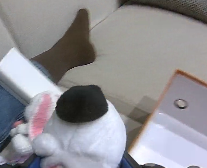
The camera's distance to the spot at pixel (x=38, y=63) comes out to 15.9 in.
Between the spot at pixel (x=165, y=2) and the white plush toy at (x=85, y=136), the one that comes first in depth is the white plush toy at (x=85, y=136).
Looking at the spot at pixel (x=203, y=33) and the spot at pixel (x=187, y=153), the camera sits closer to the spot at pixel (x=187, y=153).
